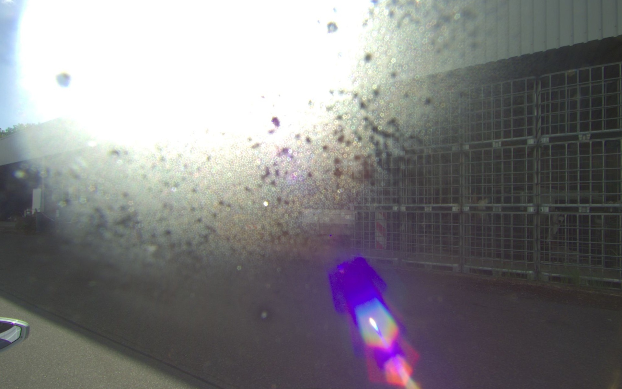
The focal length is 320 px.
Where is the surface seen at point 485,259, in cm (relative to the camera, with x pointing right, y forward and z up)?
(385, 704, -126)

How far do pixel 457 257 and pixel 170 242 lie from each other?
9076 mm

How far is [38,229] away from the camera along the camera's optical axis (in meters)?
16.5

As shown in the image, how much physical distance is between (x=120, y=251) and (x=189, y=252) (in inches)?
84.7

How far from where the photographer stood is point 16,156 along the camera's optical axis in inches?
786

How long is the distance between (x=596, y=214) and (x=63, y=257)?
1221cm

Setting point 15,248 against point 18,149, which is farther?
point 18,149

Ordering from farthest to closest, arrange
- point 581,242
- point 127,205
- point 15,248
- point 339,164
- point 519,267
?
point 339,164 → point 127,205 → point 15,248 → point 519,267 → point 581,242

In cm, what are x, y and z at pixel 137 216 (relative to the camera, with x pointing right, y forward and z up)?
(-913, 1666, -78)

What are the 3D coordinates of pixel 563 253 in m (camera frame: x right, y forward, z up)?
(5.15, 6.51, -1.05)

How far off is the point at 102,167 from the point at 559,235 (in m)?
36.2

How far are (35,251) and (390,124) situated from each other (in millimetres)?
10916

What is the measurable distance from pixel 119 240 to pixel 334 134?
10.7m

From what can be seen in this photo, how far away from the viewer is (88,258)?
8347 mm

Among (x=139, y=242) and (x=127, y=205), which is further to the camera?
(x=127, y=205)

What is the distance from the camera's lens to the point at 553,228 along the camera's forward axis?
6527mm

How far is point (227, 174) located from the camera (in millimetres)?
12679

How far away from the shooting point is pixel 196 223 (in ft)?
44.4

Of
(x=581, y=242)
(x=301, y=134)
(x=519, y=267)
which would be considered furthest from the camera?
(x=301, y=134)

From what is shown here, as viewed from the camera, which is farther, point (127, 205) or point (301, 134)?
point (127, 205)

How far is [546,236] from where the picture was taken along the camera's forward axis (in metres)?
6.19

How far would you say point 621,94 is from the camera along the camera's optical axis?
508 centimetres

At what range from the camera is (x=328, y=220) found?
951 centimetres
